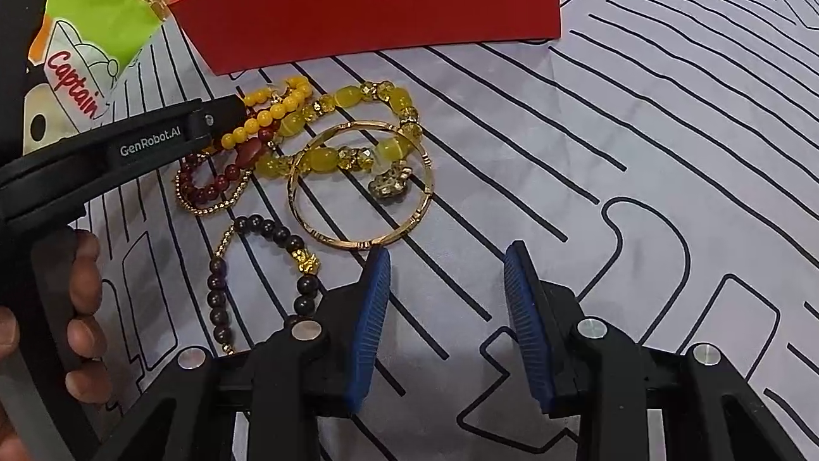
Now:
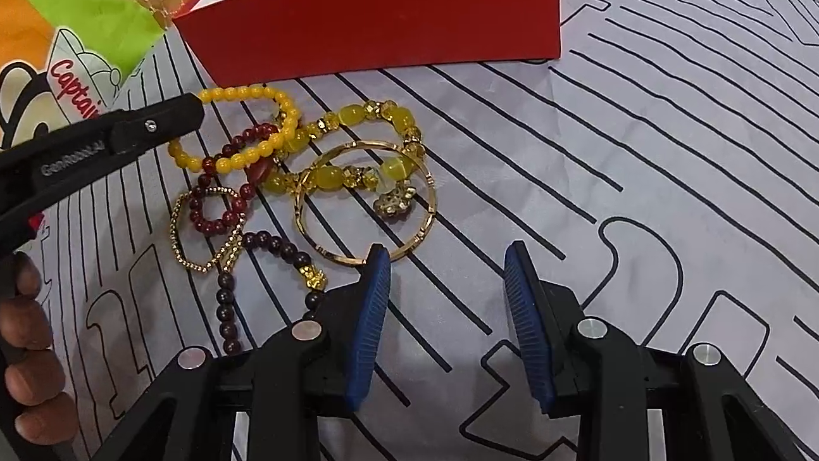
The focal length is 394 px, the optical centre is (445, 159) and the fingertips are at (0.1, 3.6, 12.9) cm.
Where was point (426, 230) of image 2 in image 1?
[423, 212]
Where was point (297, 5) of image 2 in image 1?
out of view
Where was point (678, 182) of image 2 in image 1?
[684, 162]
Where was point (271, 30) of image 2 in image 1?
[267, 12]
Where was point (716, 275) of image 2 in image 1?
[723, 257]
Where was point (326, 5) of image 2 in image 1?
out of view
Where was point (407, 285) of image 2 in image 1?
[404, 271]
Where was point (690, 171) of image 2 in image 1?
[695, 152]
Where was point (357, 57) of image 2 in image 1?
[354, 40]
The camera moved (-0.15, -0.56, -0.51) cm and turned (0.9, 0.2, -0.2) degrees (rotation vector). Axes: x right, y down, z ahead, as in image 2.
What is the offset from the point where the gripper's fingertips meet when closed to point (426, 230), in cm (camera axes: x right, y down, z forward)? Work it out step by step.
Same point in image 1: (423, 212)
Lens distortion: small
With the camera's turn undone = (423, 212) rotated by (-0.9, -0.2, 0.2) degrees = (421, 218)
Parallax in y = 218 - 230 = -12 px
Pixels from centre = 218 - 159 = 59 px
Depth = (focal length × move down - pixels from centre × move ahead) / parallax = (394 × (-0.56) - 59 × (-0.51)) / (-12) = (-220.64 - (-30.09)) / (-12) = -190.55 / (-12) = 15.9 cm
Right of the camera = (x - centre x) × depth / focal length = (426 - 445) × 15.9 / 394 = -0.8 cm
Down from the camera = (y - centre y) × depth / focal length = (230 - 159) × 15.9 / 394 = 2.9 cm
Offset = (right, down, depth) - fingertips = (-0.8, 2.9, 15.9) - (0.1, 3.6, 12.9) = (-0.9, -0.7, 3.0) cm
If I closed now, would that point be between the fingertips? no
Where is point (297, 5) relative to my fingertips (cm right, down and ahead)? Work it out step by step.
Same point in image 1: out of view, so can't triangulate
Estimated depth ≈ 18.0 cm
Right of the camera ≈ -7.6 cm
Down from the camera ≈ -7.9 cm
Offset = (right, down, depth) - fingertips = (-7.6, -7.9, 18.0) - (0.1, 3.6, 12.9) = (-7.7, -11.5, 5.1) cm
If I closed now, would that point be between the fingertips? no
